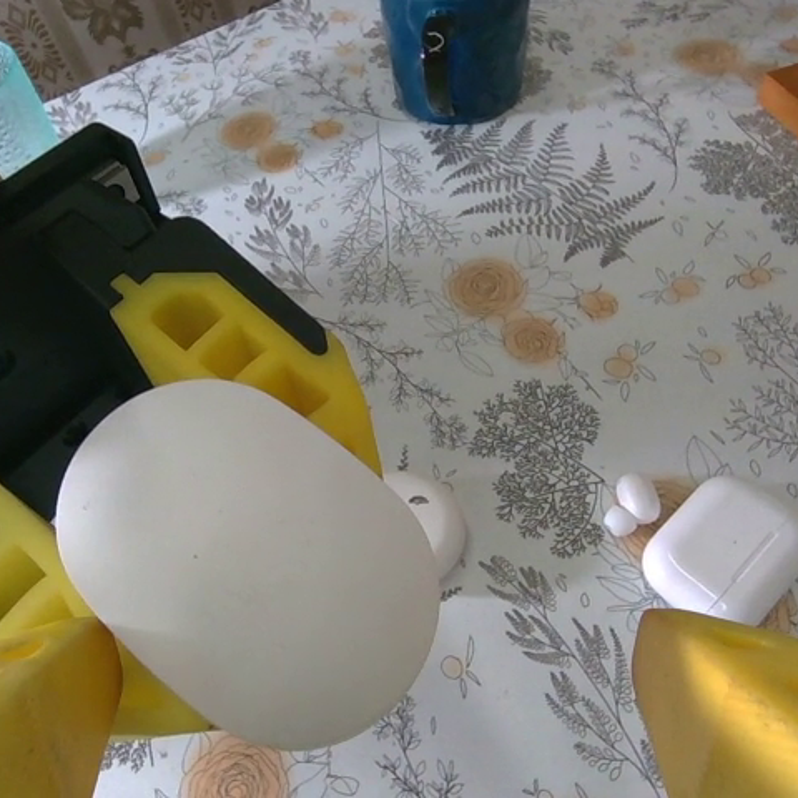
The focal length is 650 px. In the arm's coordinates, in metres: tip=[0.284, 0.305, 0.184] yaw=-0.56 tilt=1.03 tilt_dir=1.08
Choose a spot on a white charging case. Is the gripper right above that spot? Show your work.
White charging case: pixel (732, 549)
Going straight down, the gripper lands at: (377, 645)
Gap right in the image: about 0.115 m
Gap up in the image: about 0.061 m
Image right, in the arm's axes = (cos(yaw), sin(yaw)) = (cos(-0.56), sin(-0.56)) = (0.847, -0.531)
Image up, in the arm's axes = (-sin(yaw), cos(yaw)) = (0.531, 0.847)
Move = gap right * image right + gap up * image up = 0.115 * (0.847, -0.531) + 0.061 * (0.531, 0.847) = (0.130, -0.009) m
Goal = tip + move = (0.284, 0.305) + (0.130, -0.009) = (0.414, 0.296) m
Length of the move = sqrt(0.130^2 + (-0.009)^2) = 0.130 m
Lined up (within 0.02 m)? 0.130 >= 0.02, so no
